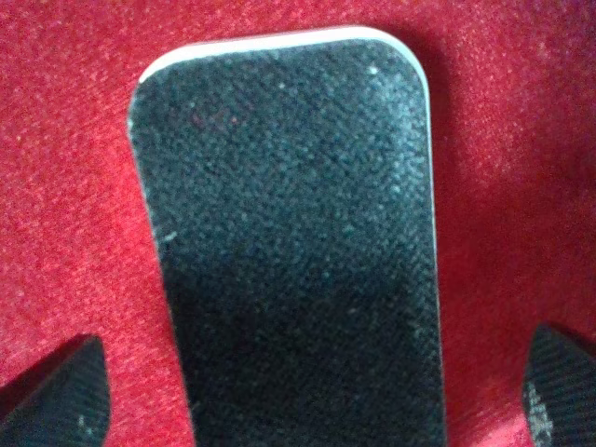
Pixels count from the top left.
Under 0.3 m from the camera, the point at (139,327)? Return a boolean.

true

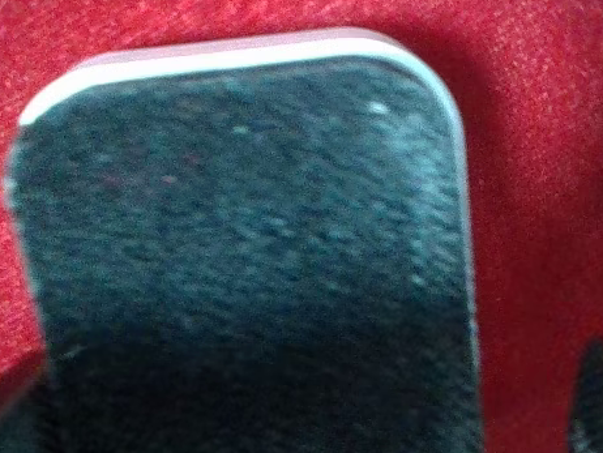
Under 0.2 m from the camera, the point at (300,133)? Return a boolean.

true

